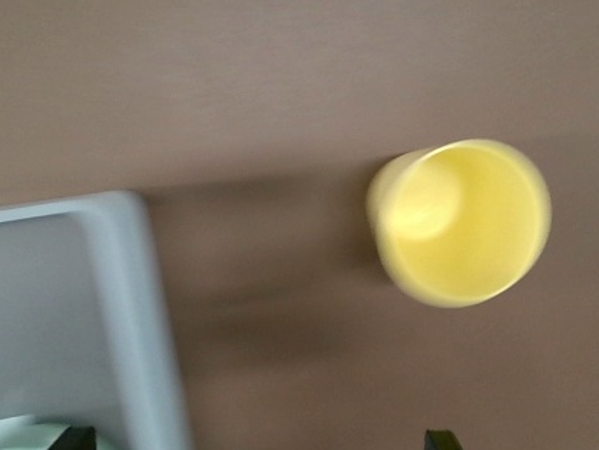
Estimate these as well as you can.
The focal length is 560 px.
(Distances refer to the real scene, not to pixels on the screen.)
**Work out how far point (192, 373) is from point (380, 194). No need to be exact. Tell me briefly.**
Just about 163 mm.

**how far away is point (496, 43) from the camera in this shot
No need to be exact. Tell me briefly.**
Depth: 324 mm.

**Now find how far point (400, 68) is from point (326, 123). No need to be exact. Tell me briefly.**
Roughly 54 mm.

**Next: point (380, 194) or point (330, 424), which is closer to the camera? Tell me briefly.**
That would be point (380, 194).

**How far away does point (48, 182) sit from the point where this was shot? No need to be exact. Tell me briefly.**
Estimated at 320 mm.

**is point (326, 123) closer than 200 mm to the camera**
no

